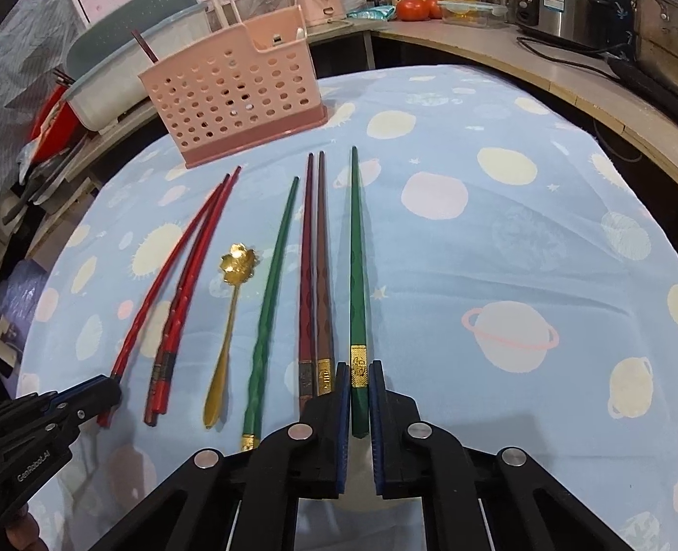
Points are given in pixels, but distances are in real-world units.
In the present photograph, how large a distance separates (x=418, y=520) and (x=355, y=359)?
79 millimetres

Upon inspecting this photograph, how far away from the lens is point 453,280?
16.1 cm

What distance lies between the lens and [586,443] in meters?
0.09

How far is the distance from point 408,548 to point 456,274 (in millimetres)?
143

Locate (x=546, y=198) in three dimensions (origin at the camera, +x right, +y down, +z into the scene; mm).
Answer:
(152, -61, 183)

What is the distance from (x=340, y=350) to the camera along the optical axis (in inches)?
5.93

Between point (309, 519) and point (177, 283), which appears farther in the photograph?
point (177, 283)

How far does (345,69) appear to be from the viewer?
68.0 cm

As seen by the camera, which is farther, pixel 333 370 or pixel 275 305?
pixel 275 305

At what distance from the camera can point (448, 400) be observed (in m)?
0.12

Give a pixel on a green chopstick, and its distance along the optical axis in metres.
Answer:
(355, 262), 0.173 metres

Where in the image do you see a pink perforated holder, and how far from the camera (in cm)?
[241, 96], 27.1 cm

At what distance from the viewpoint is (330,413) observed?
84 mm

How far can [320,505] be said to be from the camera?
106 millimetres

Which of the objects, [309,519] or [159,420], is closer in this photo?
[309,519]

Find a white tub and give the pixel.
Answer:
[128,81]

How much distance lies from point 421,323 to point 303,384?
6.7 centimetres

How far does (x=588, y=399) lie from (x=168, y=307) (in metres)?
0.27

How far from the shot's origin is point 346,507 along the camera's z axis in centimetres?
10.4

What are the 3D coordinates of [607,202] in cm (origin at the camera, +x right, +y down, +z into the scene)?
(21.4, -6.6, 16.9)

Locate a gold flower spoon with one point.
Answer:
[228,321]
